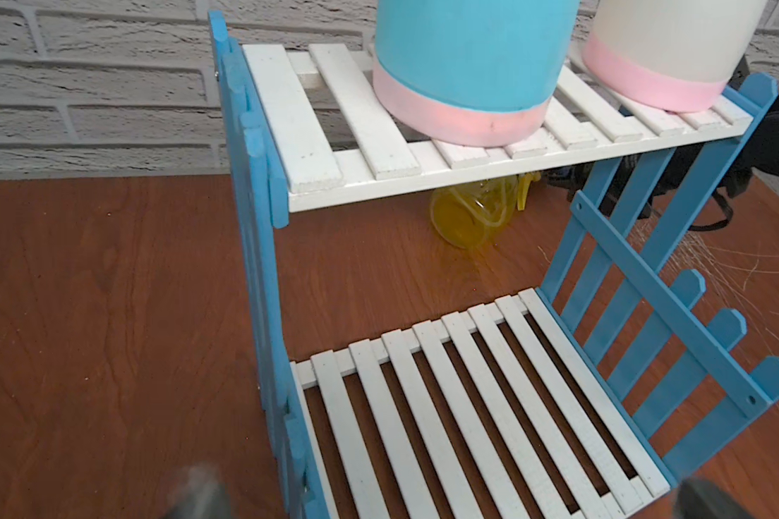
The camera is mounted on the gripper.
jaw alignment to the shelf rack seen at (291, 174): Left by 6 cm; up by 3 cm
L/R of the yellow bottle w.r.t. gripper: Right
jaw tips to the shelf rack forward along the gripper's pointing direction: 9 cm
